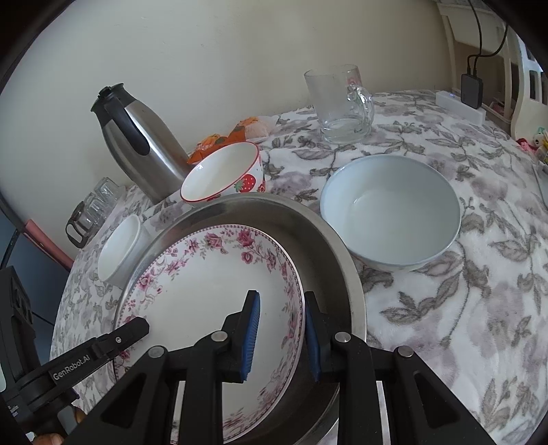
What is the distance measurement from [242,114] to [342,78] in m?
0.34

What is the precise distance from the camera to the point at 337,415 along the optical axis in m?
0.07

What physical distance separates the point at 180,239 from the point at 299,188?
153mm

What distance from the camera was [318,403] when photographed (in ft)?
0.28

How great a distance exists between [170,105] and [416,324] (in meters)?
0.64

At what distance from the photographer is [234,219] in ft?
0.64

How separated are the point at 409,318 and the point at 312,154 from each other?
0.795 feet

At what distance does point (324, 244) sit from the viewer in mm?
134

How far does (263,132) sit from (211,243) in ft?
0.85

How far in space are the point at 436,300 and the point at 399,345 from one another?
0.157 ft

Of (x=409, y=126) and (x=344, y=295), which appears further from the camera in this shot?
(x=409, y=126)

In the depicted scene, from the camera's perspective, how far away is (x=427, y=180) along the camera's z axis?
0.470ft

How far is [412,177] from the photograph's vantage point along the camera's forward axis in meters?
0.15

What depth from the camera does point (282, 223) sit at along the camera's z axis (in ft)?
0.54

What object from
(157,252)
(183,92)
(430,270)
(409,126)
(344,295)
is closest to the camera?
(344,295)

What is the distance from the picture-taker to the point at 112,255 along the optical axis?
0.891ft

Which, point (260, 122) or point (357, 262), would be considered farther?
point (260, 122)

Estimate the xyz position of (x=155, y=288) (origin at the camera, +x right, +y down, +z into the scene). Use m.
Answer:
(-0.124, 0.048, 0.184)

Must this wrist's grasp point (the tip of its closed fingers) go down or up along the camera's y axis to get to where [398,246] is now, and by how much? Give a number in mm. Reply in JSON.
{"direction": "up", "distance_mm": 32}

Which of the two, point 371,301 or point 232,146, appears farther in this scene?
point 232,146

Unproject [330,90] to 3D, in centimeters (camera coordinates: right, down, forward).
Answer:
(6.9, -19.8, 21.9)

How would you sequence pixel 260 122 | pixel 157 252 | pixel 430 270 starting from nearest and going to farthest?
pixel 430 270 < pixel 157 252 < pixel 260 122

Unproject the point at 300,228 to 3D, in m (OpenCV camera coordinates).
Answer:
(0.016, -0.010, 0.153)

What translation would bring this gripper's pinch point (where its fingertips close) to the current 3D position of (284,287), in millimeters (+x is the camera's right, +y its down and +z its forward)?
(3, -6, 7)

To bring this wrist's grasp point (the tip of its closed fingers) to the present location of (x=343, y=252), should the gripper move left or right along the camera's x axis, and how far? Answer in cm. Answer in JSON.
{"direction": "right", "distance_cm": 3.9}

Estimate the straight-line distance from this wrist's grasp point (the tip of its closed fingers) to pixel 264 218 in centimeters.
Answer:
7.5

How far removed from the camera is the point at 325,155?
0.27m
